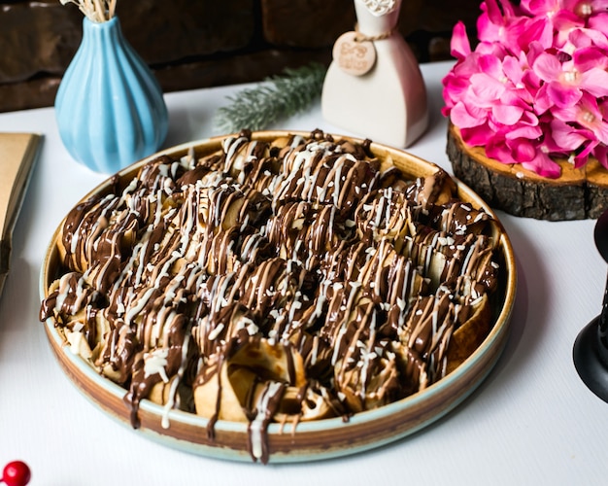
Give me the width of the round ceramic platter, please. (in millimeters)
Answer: I'd put it at 244mm.
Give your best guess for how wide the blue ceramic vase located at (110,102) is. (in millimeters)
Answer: I'd say 77mm.
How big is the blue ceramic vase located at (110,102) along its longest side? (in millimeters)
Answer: Roughly 108mm.
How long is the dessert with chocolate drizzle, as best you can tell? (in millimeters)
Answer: It comes to about 275mm.
